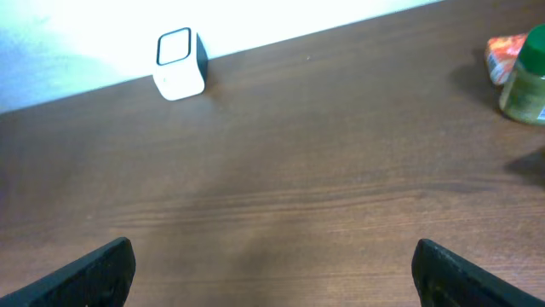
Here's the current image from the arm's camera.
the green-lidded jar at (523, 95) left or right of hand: Right.
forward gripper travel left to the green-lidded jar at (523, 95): 21.5 centimetres.
